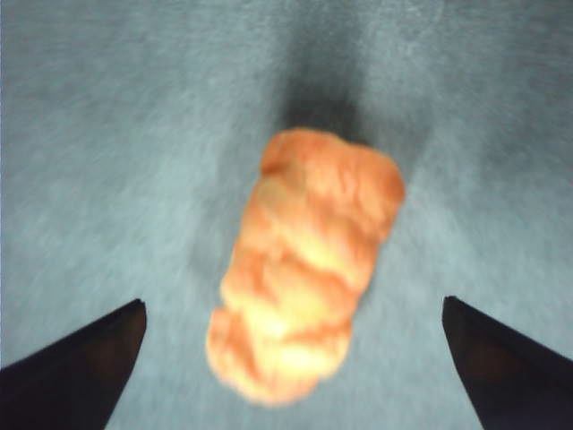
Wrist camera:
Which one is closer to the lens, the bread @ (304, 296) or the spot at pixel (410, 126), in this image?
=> The bread @ (304, 296)
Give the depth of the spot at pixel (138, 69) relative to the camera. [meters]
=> 0.186 m
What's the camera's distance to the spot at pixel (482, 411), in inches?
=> 4.0 in
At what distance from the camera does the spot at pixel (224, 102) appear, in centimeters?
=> 18.2 cm
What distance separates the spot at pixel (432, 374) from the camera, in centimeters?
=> 19.2 cm
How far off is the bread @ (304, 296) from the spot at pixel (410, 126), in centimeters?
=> 8.6 cm
